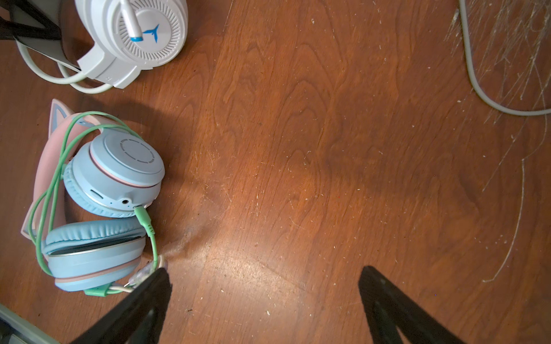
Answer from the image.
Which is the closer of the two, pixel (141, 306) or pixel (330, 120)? Pixel (141, 306).
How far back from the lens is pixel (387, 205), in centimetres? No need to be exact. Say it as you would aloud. Twenty centimetres.
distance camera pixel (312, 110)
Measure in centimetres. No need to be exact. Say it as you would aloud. Twenty-two centimetres.
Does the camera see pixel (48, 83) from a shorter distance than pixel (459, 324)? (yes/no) No.
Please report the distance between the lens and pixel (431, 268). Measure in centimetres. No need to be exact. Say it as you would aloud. Nineteen centimetres.
